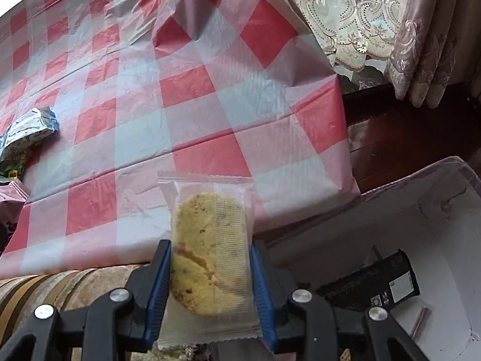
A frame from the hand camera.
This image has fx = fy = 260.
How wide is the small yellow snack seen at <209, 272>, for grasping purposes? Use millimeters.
34 mm.
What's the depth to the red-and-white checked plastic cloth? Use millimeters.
315 mm.
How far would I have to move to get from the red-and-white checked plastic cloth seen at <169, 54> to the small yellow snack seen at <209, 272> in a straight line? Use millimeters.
299 mm.
